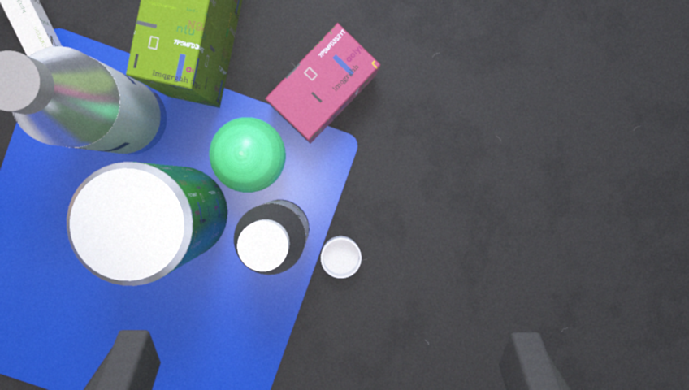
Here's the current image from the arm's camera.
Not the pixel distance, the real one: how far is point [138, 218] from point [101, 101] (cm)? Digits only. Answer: 7.2
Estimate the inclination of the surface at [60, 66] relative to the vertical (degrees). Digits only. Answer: 29
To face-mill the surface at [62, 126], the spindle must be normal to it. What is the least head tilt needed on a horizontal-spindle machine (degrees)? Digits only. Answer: 29
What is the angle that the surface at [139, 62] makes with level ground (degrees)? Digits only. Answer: 0
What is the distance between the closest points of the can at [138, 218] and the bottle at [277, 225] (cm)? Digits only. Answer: 1.9
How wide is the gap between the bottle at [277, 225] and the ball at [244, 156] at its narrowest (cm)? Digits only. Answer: 1.0
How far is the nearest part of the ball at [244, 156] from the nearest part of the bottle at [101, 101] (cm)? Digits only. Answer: 4.6
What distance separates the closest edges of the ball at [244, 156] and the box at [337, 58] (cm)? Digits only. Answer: 1.1
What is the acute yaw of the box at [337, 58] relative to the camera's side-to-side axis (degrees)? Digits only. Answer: 46
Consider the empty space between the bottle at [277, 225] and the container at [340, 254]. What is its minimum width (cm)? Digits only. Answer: 1.4
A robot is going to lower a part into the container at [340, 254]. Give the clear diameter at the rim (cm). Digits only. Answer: 3.0
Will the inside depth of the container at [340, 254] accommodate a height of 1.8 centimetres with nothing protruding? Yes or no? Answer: No.
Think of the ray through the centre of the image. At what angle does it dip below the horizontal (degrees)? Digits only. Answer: 87
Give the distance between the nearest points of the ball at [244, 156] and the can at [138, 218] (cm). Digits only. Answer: 0.8
